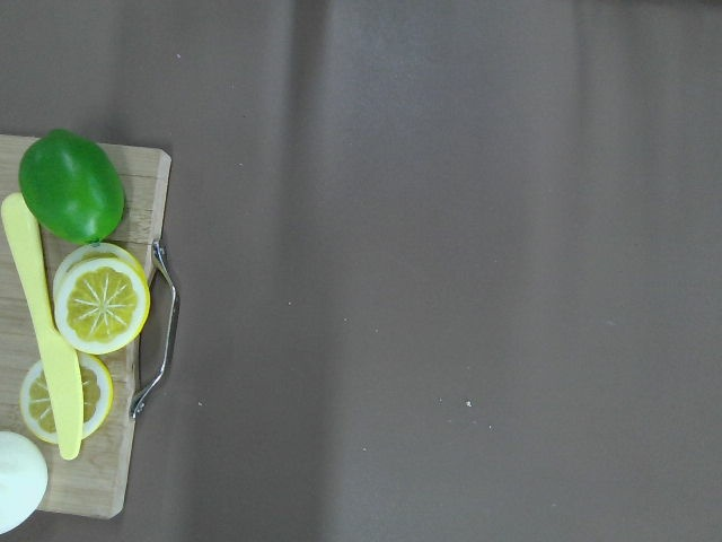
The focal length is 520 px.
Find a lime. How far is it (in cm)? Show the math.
Location: (71, 185)
Edges: (39, 139), (105, 237)
Apparent span = √((105 − 39)² + (237 − 139)²) = 118 px
Actual span ≈ 6.8 cm
Distance from the camera = focal length × actual span / apparent span = 520 × 6.8 / 118 = 30.0 cm
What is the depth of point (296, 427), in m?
0.343
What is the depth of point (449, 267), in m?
0.352
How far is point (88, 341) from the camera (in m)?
0.318
